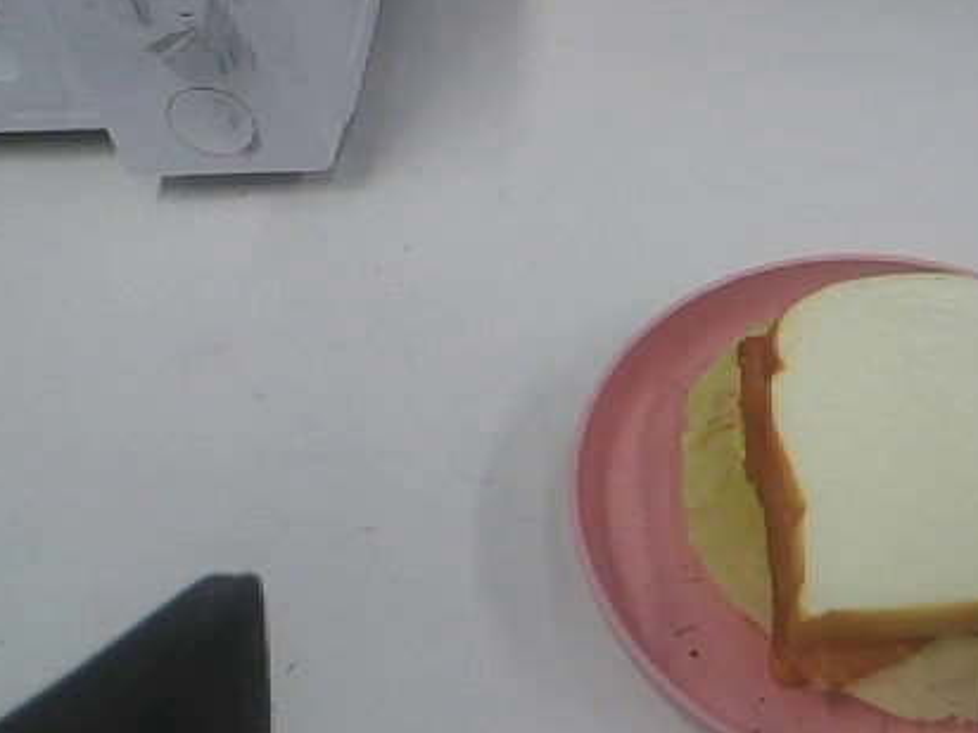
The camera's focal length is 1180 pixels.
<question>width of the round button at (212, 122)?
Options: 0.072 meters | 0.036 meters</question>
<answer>0.036 meters</answer>
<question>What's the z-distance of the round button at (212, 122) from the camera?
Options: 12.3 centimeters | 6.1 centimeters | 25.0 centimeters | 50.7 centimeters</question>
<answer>50.7 centimeters</answer>
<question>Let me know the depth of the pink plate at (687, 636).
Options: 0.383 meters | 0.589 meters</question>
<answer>0.383 meters</answer>
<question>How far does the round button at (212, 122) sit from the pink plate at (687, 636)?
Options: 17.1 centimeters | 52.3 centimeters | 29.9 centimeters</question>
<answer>29.9 centimeters</answer>
